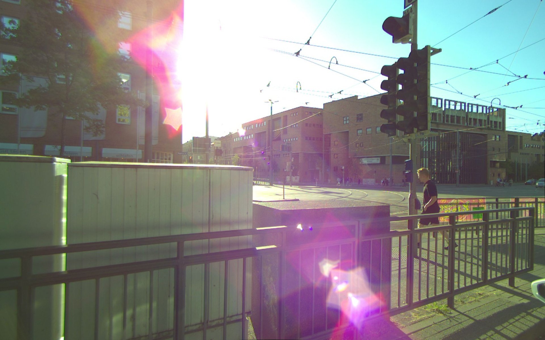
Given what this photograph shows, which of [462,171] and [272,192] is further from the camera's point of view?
[462,171]

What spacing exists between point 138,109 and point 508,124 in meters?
33.3

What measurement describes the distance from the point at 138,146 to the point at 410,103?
2584 cm

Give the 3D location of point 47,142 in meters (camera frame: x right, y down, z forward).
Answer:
(-18.31, -2.27, 22.51)

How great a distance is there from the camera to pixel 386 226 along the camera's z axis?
28.4 ft

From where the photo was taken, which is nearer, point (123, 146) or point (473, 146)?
point (123, 146)

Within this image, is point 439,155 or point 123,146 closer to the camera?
point 123,146

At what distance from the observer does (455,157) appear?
5808cm

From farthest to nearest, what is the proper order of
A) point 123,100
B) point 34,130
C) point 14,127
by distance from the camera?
point 14,127 → point 34,130 → point 123,100

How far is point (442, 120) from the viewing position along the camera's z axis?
68.1 m

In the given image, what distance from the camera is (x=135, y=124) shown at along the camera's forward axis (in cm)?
2145

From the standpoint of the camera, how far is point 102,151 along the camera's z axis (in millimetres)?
24113

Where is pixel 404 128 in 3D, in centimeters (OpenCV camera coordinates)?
(231, -75, 499)

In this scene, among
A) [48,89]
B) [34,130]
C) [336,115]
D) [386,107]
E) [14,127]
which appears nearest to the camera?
[386,107]

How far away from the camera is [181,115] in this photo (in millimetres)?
27390

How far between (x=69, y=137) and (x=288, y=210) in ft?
70.0

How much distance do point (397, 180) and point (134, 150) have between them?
184 feet

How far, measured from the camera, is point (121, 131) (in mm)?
25166

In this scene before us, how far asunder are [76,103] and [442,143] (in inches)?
2811

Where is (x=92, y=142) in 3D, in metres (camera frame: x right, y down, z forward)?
(-15.66, -2.43, 24.06)

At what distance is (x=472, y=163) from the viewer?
223 ft

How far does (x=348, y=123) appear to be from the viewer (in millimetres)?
70568

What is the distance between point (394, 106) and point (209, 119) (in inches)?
1161
